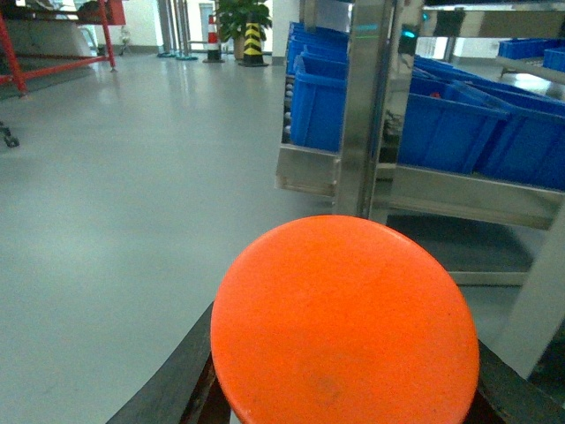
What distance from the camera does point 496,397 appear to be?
0.064 m

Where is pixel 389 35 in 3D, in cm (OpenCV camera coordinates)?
(17.8, -32.3, 61.7)

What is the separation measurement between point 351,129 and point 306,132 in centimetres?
14.4

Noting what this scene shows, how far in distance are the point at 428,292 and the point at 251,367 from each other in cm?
3.5

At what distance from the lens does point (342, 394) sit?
5.9 cm

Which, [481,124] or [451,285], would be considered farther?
[481,124]

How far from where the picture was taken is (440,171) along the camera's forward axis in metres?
0.827

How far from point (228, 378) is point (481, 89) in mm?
1285

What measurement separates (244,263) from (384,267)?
26 mm

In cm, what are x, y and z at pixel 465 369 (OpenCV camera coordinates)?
(3.1, 2.6, 6.2)

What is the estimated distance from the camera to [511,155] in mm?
853

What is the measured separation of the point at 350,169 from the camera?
75.0 centimetres

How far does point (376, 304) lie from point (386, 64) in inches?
25.55

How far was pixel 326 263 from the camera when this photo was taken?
6.6 cm

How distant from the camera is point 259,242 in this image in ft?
0.232

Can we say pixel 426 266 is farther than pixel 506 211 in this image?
No

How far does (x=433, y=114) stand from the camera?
791 millimetres

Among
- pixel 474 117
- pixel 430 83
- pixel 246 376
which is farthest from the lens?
pixel 430 83

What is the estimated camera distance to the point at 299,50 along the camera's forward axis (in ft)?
5.091

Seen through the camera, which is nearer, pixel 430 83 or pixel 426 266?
pixel 426 266

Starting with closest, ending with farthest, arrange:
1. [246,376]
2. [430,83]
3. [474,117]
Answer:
1. [246,376]
2. [474,117]
3. [430,83]

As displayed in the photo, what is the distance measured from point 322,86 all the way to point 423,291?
2.504ft

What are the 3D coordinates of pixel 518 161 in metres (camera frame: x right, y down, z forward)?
(0.566, -0.145, 0.863)
